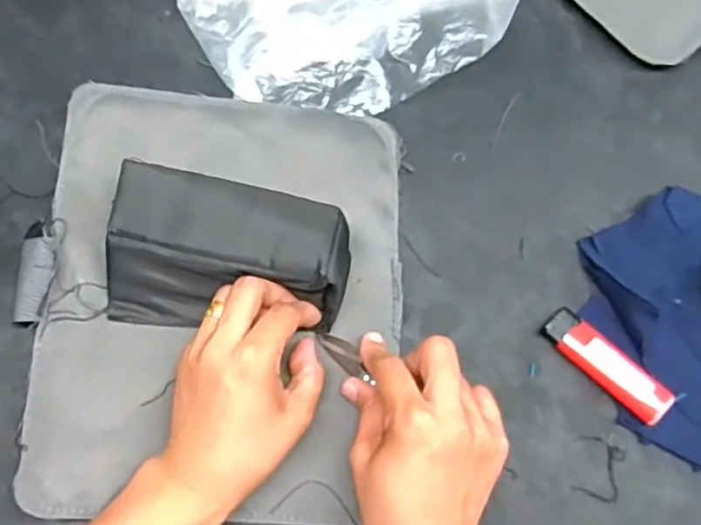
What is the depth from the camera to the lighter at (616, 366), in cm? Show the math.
Edge pixels: (549, 317), (665, 414)
True size across the view ≈ 9.3 cm
Size in the image = √((665 − 549)² + (414 − 317)²) = 151 px
Focal length ≈ 680 px
Depth = focal length × true size / size in the image = 680 × 9.3 / 151 = 41.9 cm
